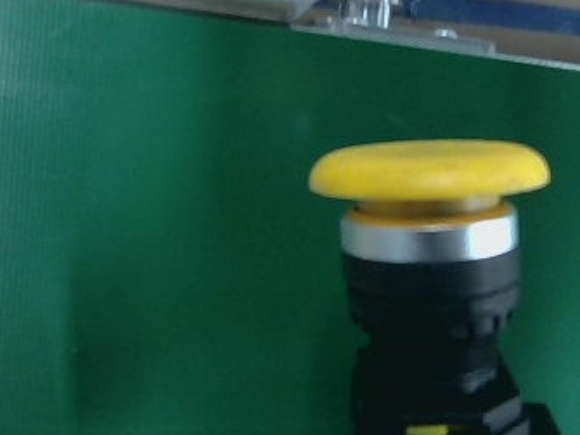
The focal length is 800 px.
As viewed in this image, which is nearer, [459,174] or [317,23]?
[459,174]

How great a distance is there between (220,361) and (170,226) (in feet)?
0.11

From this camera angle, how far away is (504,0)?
0.899 feet

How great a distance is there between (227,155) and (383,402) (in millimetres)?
79

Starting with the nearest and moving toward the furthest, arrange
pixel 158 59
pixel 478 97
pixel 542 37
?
pixel 158 59, pixel 478 97, pixel 542 37

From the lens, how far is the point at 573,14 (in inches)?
11.10

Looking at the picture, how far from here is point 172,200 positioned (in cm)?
18.1

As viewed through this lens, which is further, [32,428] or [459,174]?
[32,428]

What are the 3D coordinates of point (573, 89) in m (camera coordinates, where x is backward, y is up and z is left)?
(-0.205, 0.034, -0.075)

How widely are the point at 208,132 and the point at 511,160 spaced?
0.08 meters

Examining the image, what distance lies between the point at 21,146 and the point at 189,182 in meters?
0.04

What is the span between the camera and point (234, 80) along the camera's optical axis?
18.1 centimetres

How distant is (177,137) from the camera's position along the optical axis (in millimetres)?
179

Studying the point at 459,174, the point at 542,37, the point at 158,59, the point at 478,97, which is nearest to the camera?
the point at 459,174

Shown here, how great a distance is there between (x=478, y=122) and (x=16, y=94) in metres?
0.11

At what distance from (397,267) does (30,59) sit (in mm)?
94

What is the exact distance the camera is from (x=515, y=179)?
122 mm

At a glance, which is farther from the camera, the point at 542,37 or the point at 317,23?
the point at 542,37

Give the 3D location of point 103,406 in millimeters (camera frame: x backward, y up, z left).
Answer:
(-184, -41, 41)

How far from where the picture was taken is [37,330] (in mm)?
177

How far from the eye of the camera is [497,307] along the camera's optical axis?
0.400ft

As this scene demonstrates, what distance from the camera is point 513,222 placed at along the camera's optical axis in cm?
12.3

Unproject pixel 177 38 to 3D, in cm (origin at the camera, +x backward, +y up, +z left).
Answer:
(-17.6, 3.9, 2.5)
